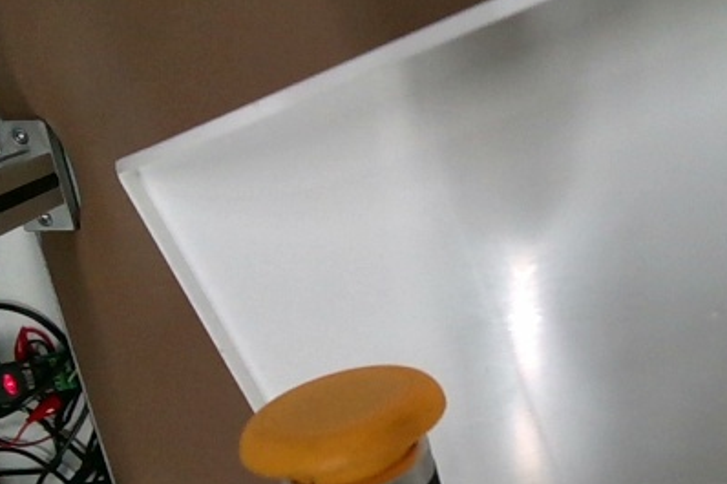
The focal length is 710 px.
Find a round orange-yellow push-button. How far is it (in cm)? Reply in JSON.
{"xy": [347, 424], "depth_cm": 12.7}
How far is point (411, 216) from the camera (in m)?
0.253
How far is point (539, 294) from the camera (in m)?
0.261
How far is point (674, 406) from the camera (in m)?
0.275
